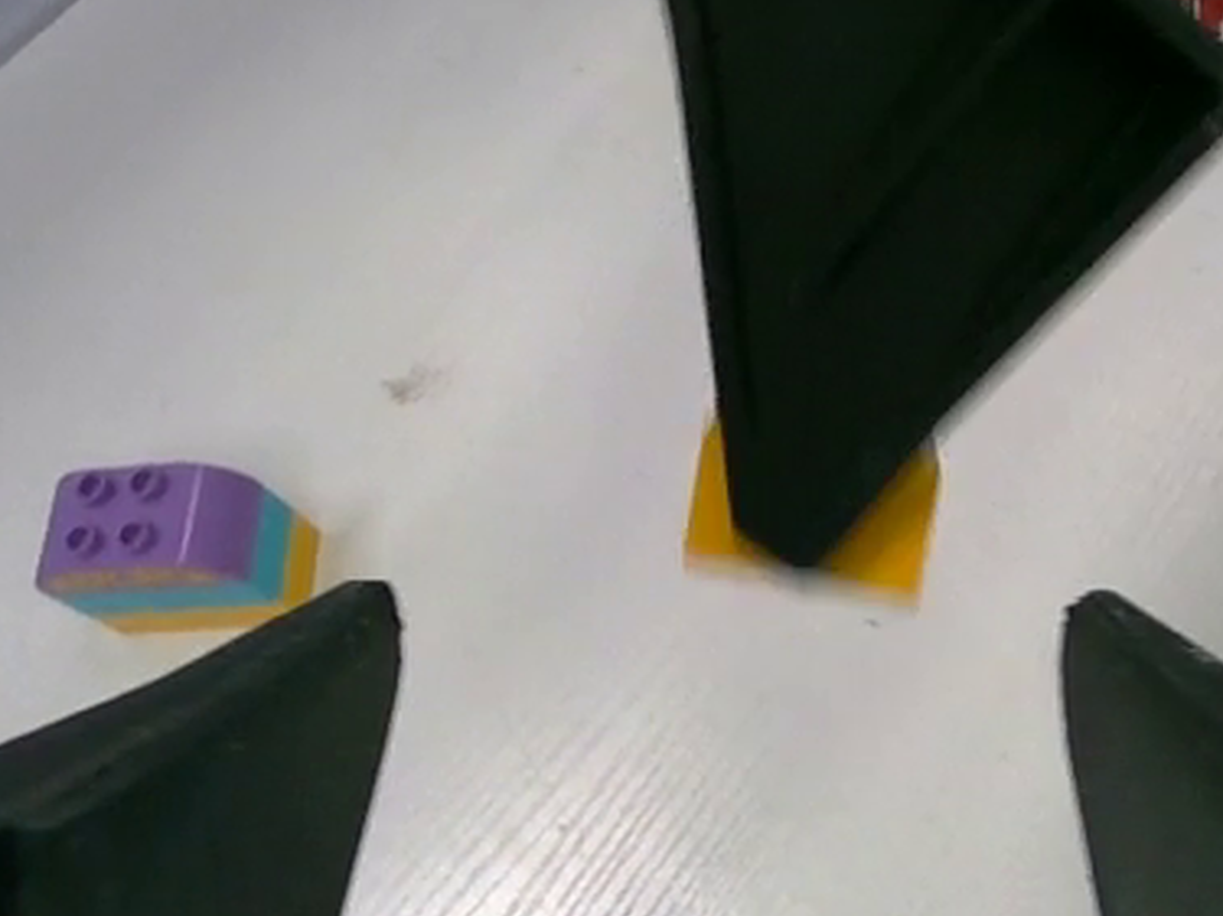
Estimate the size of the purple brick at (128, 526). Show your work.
Real span ≈ 5.9 cm
Endpoints: (46, 534), (260, 515)
Span in the image = √((260 − 46)² + (534 − 515)²) = 215 px
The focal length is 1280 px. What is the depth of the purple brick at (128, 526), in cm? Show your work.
Depth = focal length × real span ÷ span in the image = 1280 × 5.9 ÷ 215 = 35.1 cm
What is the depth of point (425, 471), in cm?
41.7
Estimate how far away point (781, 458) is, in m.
0.153
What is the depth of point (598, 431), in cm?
41.4
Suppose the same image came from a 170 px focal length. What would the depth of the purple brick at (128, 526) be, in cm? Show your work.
Depth = focal length × real span ÷ span in the image = 170 × 5.9 ÷ 215 = 4.7 cm
